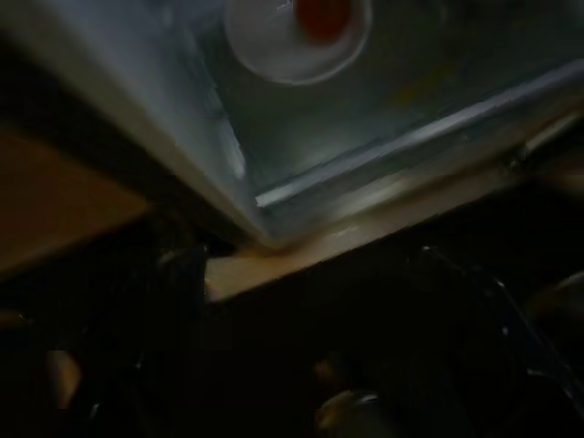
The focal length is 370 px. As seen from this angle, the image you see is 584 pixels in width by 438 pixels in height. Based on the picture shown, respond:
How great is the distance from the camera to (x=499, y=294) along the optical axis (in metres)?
0.076

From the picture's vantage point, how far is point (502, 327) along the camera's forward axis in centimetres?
7.1

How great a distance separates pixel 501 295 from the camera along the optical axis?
7.6cm

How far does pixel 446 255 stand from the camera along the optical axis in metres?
0.094

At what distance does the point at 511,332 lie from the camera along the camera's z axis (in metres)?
0.070

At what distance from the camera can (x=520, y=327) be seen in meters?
0.070

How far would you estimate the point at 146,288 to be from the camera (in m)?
0.077

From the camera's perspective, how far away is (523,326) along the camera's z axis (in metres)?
0.070
